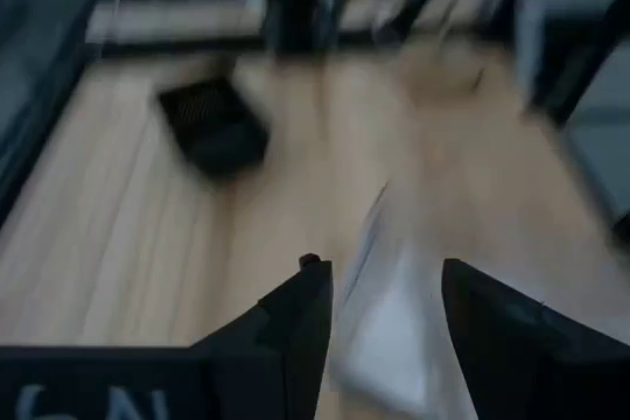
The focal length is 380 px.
Q: Right or left: which way to slide the gripper toward the black basket @ (221, 133)?
A: Left.
Q: Distance the end effector must still advance to draw even with the black basket @ (221, 133)? [cm] Roughly is fine.
A: Roughly 34 centimeters.
